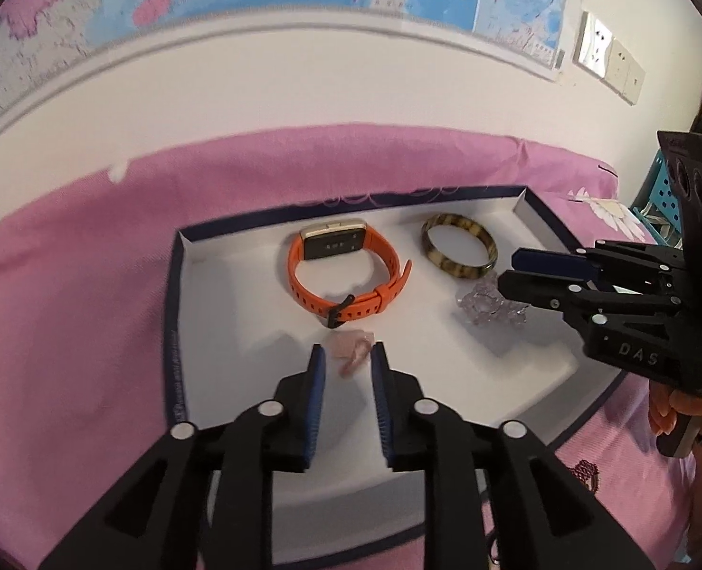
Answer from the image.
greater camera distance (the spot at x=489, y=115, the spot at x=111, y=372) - The spot at x=489, y=115
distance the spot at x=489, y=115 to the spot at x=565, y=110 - 15.4 centimeters
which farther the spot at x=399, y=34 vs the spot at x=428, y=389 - The spot at x=399, y=34
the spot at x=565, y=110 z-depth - 27.1 centimeters
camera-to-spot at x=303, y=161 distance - 23.5 centimeters
